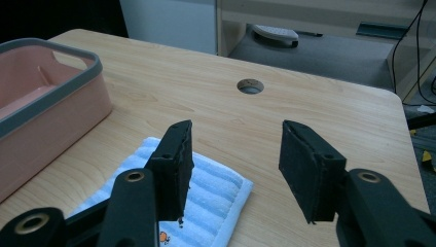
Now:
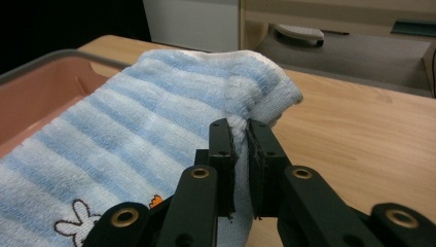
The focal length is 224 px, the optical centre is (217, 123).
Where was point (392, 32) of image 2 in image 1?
[357, 33]
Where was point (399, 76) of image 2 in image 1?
[366, 76]
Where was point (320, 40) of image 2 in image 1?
[295, 41]
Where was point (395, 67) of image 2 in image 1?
[363, 67]
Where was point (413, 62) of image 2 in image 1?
[379, 63]
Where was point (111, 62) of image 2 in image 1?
[76, 51]
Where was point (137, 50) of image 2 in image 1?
[107, 44]
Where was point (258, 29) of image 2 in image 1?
[236, 29]
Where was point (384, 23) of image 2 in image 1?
[350, 25]
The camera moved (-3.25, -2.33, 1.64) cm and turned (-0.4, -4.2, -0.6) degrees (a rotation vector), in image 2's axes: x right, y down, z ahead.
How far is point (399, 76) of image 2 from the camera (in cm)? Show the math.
Same point in image 1: (366, 76)
Lens distortion: small
Without the rotation = (366, 76) rotated by (0.4, 4.2, 0.6) degrees = (392, 74)
Parallax in x = 392 - 399 = -7 px, too small to triangulate
Depth by eye: about 138.6 cm
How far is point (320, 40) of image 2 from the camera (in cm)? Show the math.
Same point in image 1: (295, 41)
Lens distortion: small
Without the rotation = (295, 41) rotated by (0.4, 4.2, 0.6) degrees = (315, 38)
Parallax in x = 315 - 320 = -5 px, too small to triangulate
Depth by eye: about 167.8 cm
